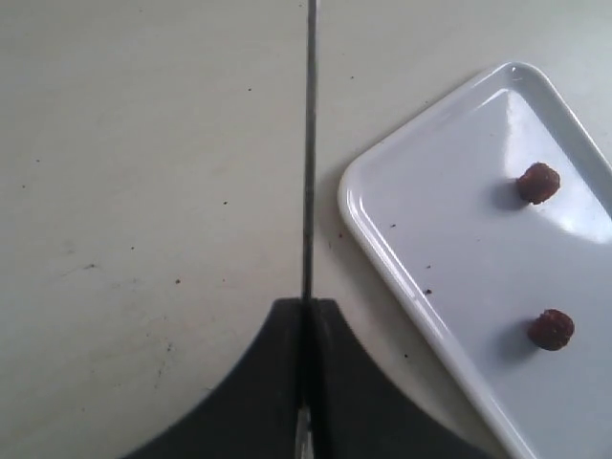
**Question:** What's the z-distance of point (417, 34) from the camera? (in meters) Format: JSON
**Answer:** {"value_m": 0.336}

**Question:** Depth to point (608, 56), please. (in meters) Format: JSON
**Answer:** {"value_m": 0.382}

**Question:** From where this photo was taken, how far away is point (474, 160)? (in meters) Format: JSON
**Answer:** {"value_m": 0.325}

